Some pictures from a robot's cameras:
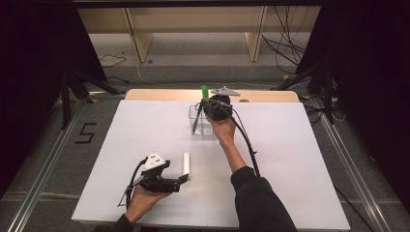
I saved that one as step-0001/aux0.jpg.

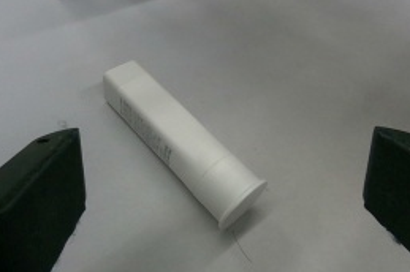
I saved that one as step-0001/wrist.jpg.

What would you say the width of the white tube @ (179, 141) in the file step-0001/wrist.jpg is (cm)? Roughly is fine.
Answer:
2 centimeters
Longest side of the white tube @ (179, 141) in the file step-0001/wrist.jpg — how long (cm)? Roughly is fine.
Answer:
9 centimeters
